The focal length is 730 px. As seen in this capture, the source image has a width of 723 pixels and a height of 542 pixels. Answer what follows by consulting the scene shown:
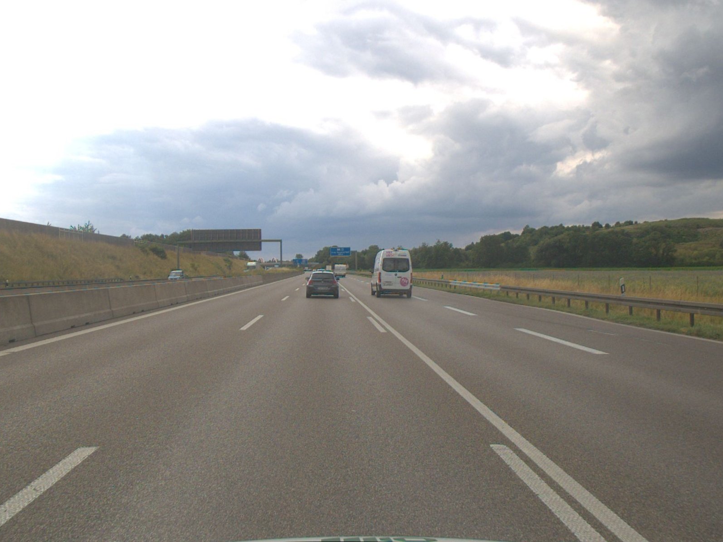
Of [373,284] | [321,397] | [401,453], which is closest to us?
[401,453]

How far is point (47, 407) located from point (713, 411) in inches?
303

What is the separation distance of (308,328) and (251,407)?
11.5m

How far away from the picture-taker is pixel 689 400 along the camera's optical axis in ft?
31.9

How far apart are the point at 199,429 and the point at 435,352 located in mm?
7909

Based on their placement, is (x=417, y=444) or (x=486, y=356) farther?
(x=486, y=356)

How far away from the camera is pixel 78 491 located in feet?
16.8

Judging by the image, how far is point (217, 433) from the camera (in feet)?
22.9

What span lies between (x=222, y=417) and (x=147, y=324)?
13.5 metres

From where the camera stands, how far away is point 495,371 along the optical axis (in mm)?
11852

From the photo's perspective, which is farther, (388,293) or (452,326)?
(388,293)

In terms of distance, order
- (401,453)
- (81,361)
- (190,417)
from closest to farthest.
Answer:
(401,453) < (190,417) < (81,361)

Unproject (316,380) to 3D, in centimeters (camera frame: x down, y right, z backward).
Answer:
(149, -64, -1042)

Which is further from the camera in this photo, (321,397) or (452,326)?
(452,326)

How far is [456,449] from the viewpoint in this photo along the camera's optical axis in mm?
6524

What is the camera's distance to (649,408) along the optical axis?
8780 mm

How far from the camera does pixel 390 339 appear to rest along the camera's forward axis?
1699 cm

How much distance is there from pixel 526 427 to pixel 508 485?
7.18 feet

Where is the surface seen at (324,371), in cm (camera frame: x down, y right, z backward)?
(151, -59, -1142)

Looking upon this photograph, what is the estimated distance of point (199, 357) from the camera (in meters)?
13.0

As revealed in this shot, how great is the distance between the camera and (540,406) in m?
8.80

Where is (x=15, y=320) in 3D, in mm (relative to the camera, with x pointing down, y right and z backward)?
(985, -7184, -14949)

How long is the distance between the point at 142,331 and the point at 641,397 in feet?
41.3
